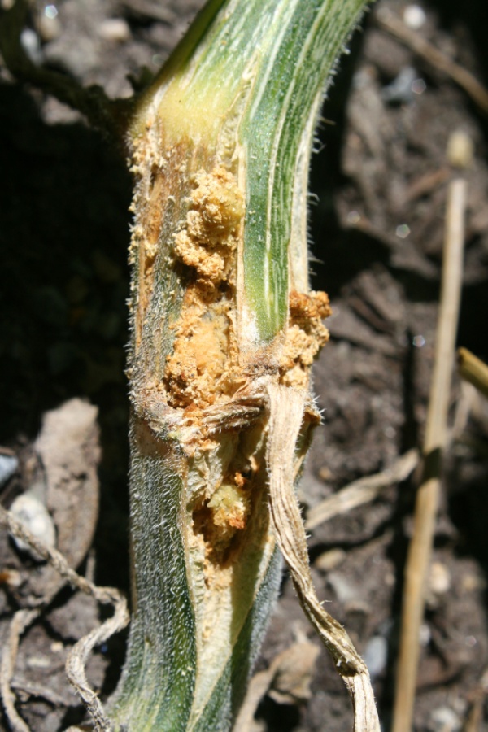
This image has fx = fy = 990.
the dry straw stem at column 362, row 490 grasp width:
0.5 cm
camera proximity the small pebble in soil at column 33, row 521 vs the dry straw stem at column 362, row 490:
The small pebble in soil
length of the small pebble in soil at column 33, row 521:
1.1 cm
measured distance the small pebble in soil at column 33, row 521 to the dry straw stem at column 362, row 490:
6.5 cm
